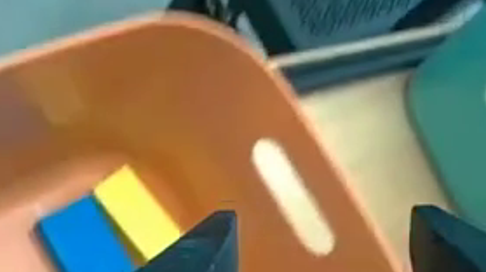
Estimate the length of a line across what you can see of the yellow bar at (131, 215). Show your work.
Physical size ≈ 2.3 cm
Endpoints: (119, 225), (154, 199)
Size in the image = √((154 - 119)² + (225 - 199)²) = 44 px
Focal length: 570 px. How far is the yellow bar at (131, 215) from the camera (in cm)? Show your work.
Distance = focal length × physical size / size in the image = 570 × 2.3 / 44 = 29.8 cm
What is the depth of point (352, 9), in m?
0.917
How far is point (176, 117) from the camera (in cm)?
27.7
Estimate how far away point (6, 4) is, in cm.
123.8
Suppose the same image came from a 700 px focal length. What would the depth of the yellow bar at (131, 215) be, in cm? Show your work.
Distance = focal length × physical size / size in the image = 700 × 2.3 / 44 = 36.6 cm
